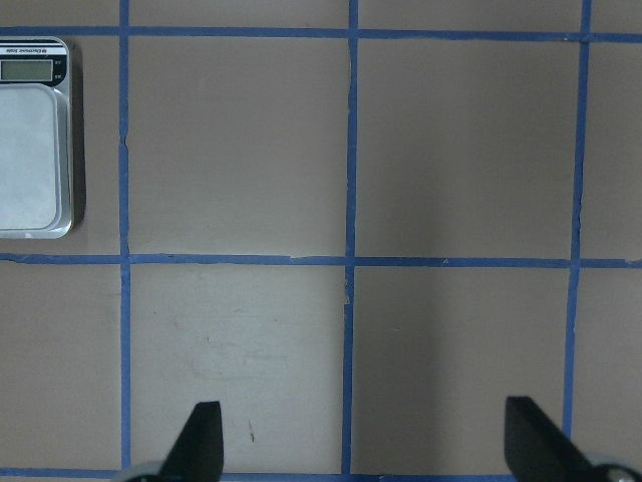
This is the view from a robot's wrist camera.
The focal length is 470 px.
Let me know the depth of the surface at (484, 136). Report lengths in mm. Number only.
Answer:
489
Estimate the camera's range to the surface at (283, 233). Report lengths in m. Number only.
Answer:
0.495
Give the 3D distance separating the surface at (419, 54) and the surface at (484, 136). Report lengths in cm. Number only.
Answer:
10.8
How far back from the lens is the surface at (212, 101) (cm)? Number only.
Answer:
48.9
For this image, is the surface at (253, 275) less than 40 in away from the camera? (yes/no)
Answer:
yes
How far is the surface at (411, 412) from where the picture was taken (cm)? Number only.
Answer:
50.3
